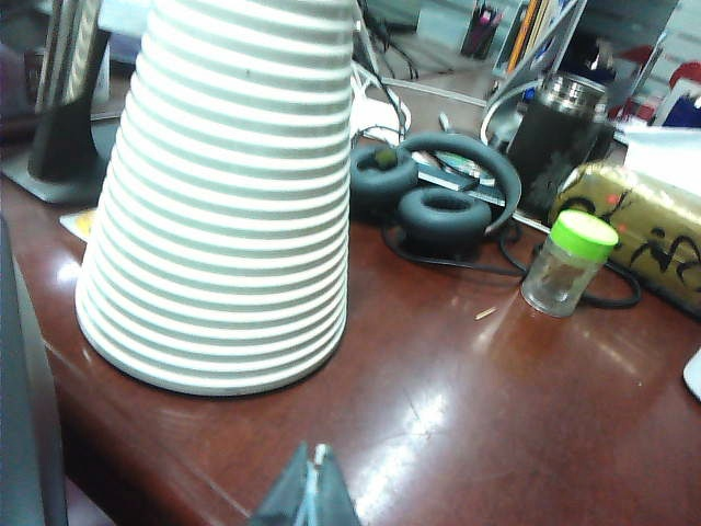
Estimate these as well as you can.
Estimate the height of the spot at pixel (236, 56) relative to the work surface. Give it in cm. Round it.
17 cm
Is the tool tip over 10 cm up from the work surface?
Yes
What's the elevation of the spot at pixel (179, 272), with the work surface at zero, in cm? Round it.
7 cm
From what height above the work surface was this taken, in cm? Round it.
23 cm
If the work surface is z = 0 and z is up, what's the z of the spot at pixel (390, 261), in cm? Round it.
0 cm
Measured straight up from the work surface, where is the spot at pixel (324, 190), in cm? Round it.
11 cm
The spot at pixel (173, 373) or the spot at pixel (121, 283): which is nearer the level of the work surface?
The spot at pixel (173, 373)
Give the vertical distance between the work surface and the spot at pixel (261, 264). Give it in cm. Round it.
8 cm
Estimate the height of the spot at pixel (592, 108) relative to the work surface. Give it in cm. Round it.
14 cm
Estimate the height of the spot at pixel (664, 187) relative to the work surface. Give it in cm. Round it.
9 cm
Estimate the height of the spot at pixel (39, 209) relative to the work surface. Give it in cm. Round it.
0 cm
